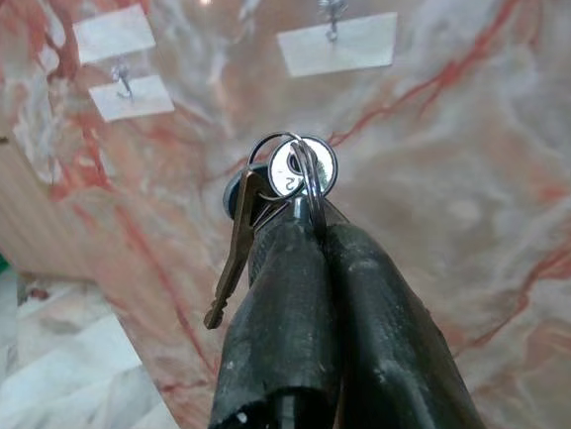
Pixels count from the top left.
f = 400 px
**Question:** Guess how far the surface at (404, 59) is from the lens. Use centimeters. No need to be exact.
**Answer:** The camera is 28 cm from the surface at (404, 59).

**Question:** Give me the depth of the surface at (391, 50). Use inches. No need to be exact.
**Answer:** I'd say 11 in.

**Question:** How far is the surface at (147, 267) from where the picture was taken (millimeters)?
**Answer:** Around 508 mm.

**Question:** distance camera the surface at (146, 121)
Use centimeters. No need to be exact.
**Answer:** Around 39 cm.

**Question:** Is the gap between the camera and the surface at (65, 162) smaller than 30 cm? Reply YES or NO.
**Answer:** NO

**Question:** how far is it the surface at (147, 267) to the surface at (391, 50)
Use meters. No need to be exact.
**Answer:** About 0.39 m, straight-line.

